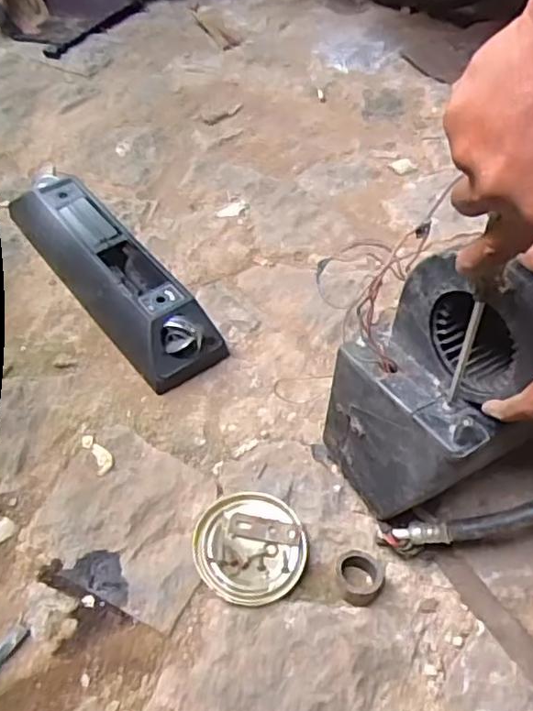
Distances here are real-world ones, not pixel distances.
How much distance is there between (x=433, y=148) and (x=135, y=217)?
532mm

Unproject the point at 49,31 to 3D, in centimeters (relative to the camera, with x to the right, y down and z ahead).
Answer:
(-42.9, -64.2, 124.4)

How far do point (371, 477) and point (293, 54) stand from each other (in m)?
1.04

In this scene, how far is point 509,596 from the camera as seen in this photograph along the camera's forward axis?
1.916 feet

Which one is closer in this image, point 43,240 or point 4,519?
point 4,519

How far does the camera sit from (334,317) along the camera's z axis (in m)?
0.78

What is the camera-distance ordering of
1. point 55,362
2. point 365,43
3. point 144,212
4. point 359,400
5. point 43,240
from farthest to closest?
1. point 365,43
2. point 144,212
3. point 43,240
4. point 55,362
5. point 359,400

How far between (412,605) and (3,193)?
30.44 inches

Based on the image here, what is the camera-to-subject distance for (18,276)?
0.81 metres

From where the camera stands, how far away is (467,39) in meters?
1.38

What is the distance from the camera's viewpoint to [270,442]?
674mm

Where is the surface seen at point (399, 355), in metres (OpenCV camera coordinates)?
(0.115, 0.000, 0.537)

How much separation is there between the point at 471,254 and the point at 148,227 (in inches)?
24.51

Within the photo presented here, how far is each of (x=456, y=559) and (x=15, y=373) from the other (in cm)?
50.9

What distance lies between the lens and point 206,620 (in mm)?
542

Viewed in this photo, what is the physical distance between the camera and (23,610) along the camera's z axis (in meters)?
0.54

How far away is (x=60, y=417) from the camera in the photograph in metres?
0.67

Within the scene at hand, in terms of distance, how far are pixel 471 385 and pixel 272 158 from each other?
26.77 inches

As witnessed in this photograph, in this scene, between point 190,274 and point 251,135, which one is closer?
point 190,274

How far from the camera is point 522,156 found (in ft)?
0.96

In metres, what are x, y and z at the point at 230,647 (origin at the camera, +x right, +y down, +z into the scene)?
(-0.030, 0.245, 0.518)

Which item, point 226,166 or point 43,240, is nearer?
point 43,240

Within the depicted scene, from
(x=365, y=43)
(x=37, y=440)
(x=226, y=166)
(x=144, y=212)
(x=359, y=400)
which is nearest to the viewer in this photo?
(x=359, y=400)
